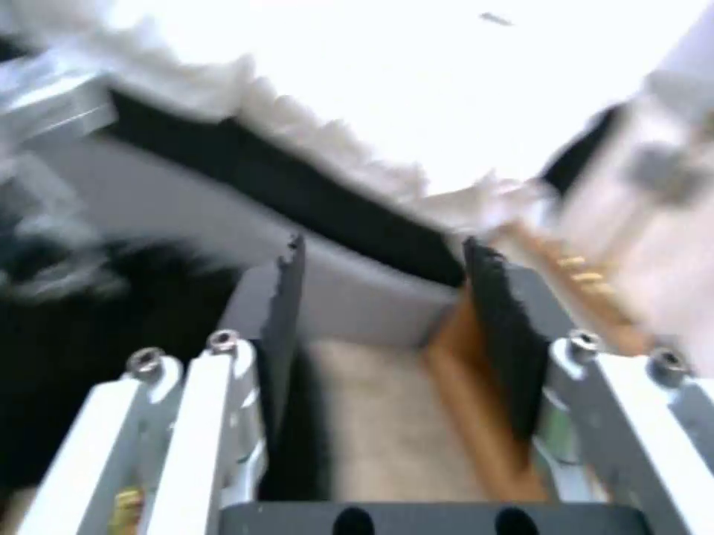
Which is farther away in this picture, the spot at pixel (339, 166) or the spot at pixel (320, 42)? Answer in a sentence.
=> I think the spot at pixel (339, 166).
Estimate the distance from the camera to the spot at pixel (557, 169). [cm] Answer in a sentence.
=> It's about 119 centimetres away.
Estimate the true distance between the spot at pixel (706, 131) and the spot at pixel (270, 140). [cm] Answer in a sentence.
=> I'd say 92 centimetres.
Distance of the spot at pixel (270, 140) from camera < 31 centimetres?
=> No.
